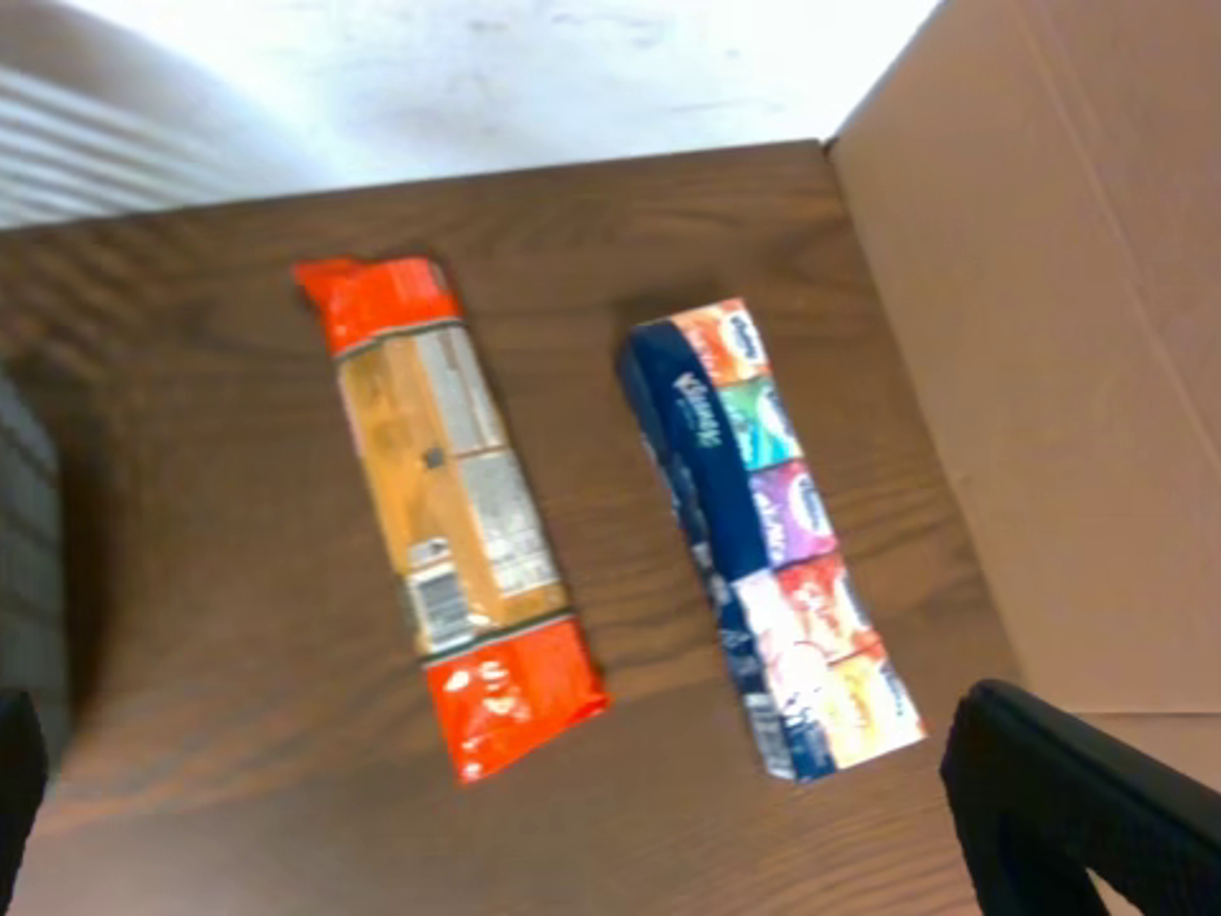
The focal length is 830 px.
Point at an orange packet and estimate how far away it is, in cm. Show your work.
Pixel: (512, 675)
Endpoints: (374, 262), (535, 747)
Size in the image = √((535 - 374)² + (747 - 262)²) = 511 px
Real size ≈ 29.1 cm
Distance from the camera = focal length × real size / size in the image = 830 × 29.1 / 511 = 47.3 cm
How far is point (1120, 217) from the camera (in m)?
0.397
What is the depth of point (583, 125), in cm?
53.3
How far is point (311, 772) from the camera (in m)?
0.438
